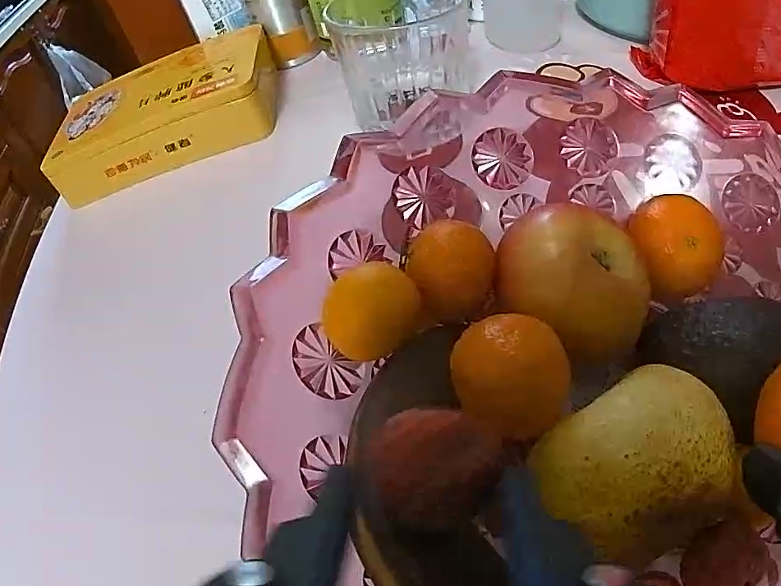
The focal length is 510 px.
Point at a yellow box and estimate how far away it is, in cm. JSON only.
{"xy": [201, 102], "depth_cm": 28.1}
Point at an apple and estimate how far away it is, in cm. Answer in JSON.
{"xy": [571, 269], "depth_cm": 16.9}
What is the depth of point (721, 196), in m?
0.203
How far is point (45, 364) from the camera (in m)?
0.256
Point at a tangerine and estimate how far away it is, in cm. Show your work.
Position in the image: (507, 365)
Endpoints: (510, 313), (510, 438)
Size in the image = 438 - 313 = 125 px
Real size ≈ 3.9 cm
Distance = focal length · real size / size in the image = 510 · 3.9 / 125 = 15.9 cm
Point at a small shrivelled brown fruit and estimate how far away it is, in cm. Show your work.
Position in the image: (434, 465)
Endpoints: (366, 470), (502, 470)
Size in the image = 502 - 366 = 136 px
Real size ≈ 3.2 cm
Distance = focal length · real size / size in the image = 510 · 3.2 / 136 = 12.0 cm
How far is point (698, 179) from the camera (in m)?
0.206
